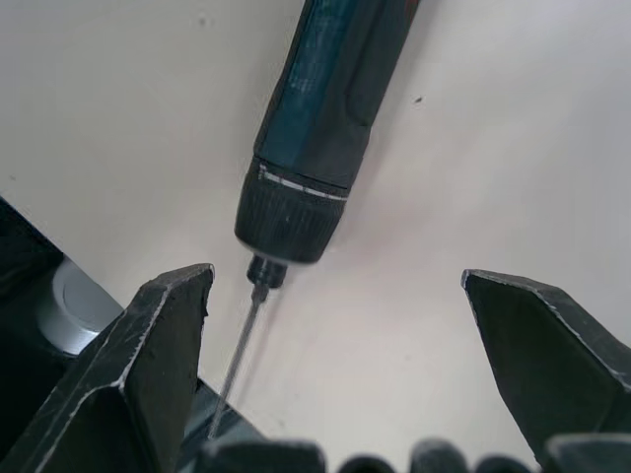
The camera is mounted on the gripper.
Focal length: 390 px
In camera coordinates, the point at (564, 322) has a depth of 68 mm.
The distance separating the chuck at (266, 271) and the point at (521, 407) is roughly 96 mm.
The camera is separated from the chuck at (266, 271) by 151 mm.
